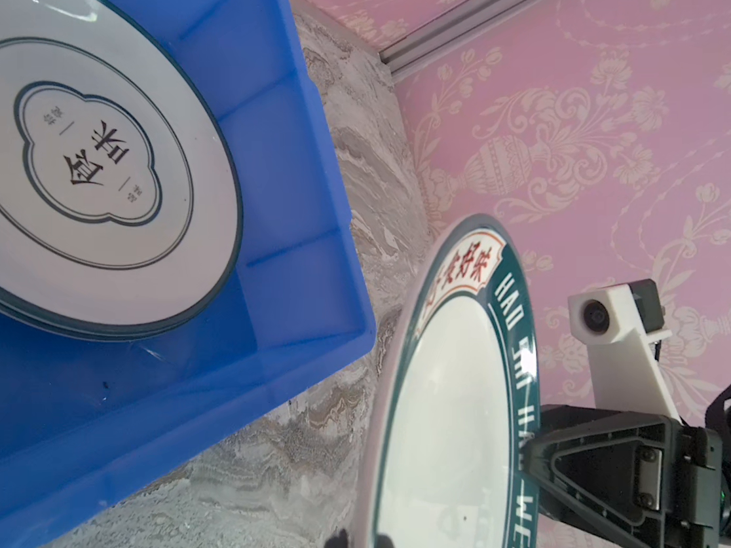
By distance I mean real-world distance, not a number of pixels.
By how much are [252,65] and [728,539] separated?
40.6 centimetres

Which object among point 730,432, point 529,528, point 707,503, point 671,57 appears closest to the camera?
point 529,528

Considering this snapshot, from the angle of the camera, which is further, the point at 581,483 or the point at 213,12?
the point at 213,12

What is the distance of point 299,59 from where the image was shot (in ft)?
0.935

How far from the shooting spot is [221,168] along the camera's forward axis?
11.62 inches

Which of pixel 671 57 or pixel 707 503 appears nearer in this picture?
pixel 707 503

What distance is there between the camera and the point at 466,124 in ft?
2.307

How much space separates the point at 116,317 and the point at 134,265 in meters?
0.033

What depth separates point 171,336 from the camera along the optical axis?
0.864 ft

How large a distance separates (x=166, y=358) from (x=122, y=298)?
52mm

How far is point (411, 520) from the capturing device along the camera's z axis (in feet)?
0.428

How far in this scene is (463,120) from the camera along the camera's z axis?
2.314ft

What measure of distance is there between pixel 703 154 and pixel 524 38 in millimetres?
276

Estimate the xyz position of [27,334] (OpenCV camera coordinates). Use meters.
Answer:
(-0.158, 0.027, 0.203)

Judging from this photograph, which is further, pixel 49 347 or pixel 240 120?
pixel 240 120

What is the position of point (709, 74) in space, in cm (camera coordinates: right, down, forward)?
(41.9, -22.6, 55.8)

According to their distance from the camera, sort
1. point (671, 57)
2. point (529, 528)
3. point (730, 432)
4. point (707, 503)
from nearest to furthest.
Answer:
1. point (529, 528)
2. point (707, 503)
3. point (730, 432)
4. point (671, 57)

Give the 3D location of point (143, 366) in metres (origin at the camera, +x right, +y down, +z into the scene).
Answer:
(-0.126, 0.049, 0.245)

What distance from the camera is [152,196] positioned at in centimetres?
25.7

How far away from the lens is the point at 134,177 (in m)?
0.251

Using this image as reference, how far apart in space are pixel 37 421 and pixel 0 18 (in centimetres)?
17.5

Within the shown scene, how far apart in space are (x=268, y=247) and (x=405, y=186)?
14.38 inches

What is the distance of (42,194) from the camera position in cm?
20.9
